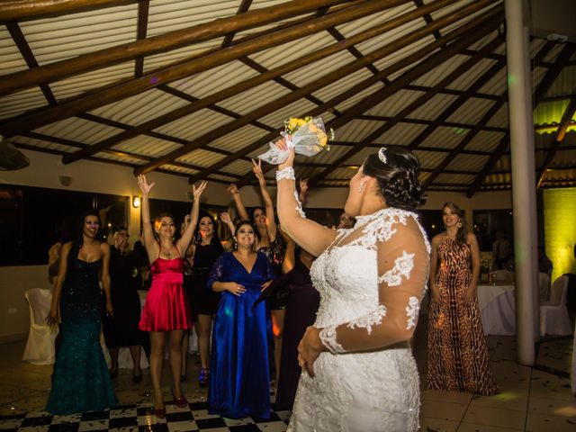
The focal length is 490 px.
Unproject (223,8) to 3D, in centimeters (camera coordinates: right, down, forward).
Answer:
(-75, -243, 571)

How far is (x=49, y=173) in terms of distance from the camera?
841 centimetres

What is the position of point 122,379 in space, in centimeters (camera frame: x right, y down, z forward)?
(-166, 164, 490)

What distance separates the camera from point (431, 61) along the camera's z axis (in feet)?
27.9

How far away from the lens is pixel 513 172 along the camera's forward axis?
5.52m

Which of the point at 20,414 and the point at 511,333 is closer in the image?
the point at 20,414

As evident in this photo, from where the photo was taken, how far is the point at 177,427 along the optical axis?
3.53 m

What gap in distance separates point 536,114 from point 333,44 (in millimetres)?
8093

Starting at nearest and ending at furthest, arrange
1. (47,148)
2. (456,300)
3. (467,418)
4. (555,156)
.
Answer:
(467,418) < (456,300) < (47,148) < (555,156)

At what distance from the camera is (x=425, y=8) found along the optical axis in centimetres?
641

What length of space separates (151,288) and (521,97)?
4455 mm

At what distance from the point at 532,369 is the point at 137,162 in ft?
26.7

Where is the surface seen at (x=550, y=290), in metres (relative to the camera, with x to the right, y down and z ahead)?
(3.96, 1.12, 7.36)

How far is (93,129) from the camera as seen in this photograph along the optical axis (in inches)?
323

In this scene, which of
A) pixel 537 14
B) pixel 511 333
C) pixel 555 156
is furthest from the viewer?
pixel 555 156

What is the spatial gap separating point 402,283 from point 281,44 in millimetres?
5605

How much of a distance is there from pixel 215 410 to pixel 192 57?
15.1ft

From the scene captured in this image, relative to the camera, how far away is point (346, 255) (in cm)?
148

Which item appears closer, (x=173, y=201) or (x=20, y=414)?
(x=20, y=414)

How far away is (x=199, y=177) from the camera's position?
12078 mm

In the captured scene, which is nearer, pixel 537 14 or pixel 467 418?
pixel 467 418

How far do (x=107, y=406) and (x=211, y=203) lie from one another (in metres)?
9.26

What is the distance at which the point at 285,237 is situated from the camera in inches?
156
